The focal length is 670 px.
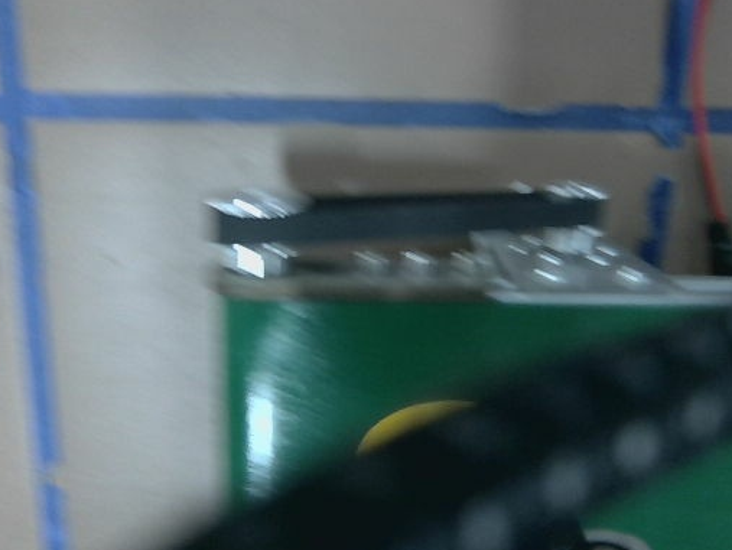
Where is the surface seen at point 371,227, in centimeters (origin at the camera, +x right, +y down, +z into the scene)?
(0.2, -1.4, 19.5)

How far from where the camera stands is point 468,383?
0.198 metres

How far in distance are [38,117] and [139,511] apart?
0.167 metres

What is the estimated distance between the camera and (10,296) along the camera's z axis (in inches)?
10.56

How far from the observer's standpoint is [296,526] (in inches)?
4.52

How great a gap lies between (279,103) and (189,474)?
0.524 ft

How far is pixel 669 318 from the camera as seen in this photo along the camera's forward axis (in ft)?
0.628

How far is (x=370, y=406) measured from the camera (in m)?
0.200

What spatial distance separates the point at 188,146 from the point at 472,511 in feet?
0.593

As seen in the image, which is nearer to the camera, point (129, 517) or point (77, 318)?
point (77, 318)

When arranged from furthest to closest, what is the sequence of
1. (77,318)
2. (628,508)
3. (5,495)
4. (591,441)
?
(5,495)
(77,318)
(628,508)
(591,441)

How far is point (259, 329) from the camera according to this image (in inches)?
7.62

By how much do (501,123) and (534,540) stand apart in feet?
0.541

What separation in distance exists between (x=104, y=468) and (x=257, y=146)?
0.499 feet

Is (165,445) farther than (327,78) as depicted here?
Yes

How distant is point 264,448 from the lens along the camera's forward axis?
204 millimetres

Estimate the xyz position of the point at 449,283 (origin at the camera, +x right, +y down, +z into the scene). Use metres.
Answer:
(0.024, 0.002, 0.191)

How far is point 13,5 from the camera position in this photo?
23.8 centimetres

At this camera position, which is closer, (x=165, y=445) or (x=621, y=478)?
(x=621, y=478)

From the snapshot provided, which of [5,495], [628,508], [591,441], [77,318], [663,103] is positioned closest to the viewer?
[591,441]

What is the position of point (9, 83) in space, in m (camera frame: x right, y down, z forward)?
(-0.128, -0.069, 0.245)

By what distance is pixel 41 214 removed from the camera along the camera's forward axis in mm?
259
